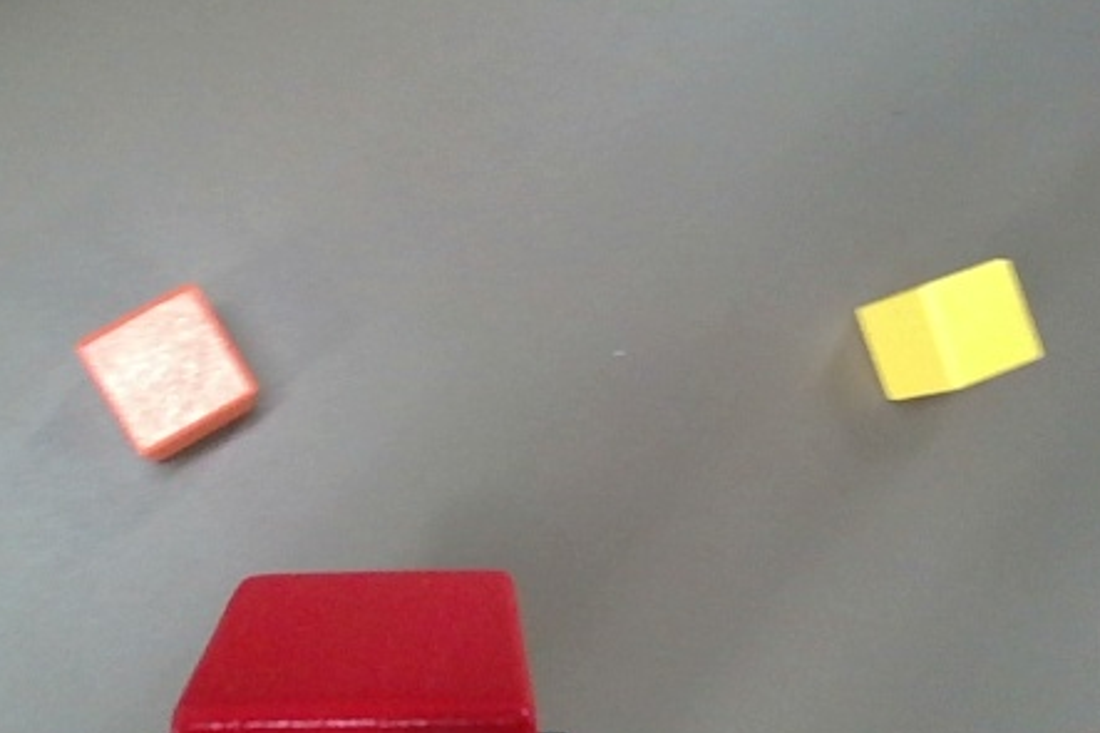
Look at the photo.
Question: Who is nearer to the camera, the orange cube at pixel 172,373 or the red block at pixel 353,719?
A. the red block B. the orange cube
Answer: A

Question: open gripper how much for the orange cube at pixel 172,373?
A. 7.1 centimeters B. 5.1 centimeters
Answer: B

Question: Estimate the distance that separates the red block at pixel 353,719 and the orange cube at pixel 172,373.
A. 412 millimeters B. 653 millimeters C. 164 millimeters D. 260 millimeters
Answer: D

